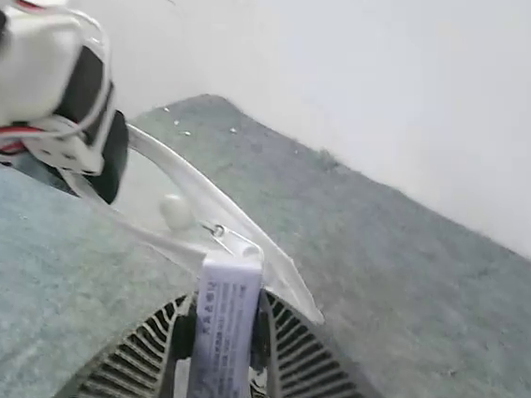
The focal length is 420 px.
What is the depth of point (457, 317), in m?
0.354
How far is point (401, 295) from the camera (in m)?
0.371
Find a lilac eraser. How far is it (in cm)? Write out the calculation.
Pixel: (222, 353)
Endpoints: (193, 345), (249, 351)
Apparent size = sqrt((249 - 193)**2 + (351 - 345)**2) = 56 px
True size ~ 1.6 cm
Depth = focal length * true size / apparent size = 420 * 1.6 / 56 = 12.0 cm
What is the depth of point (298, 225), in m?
0.442
